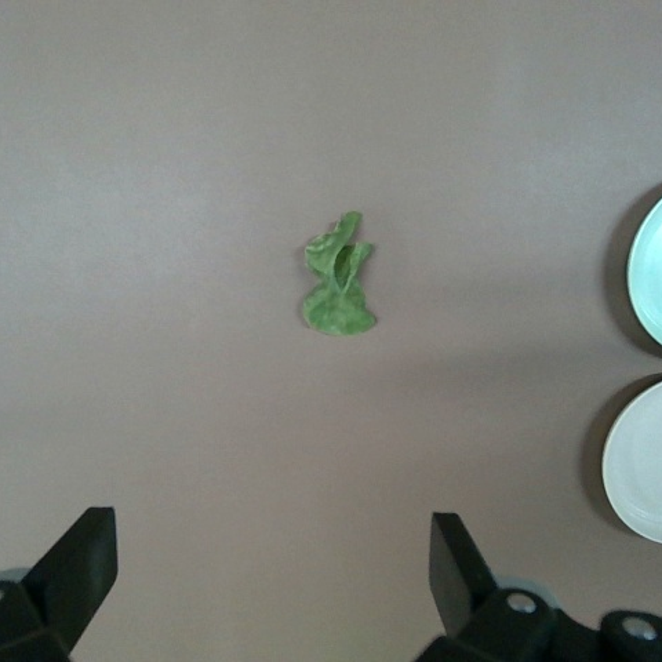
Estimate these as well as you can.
- claw alignment to the dark green lettuce @ x=341, y=280 (centimeters; use signs: + is right and up): (4.3, 8.6)
- the dark green lettuce @ x=341, y=280 distance along gripper axis (centimeters): 38.4
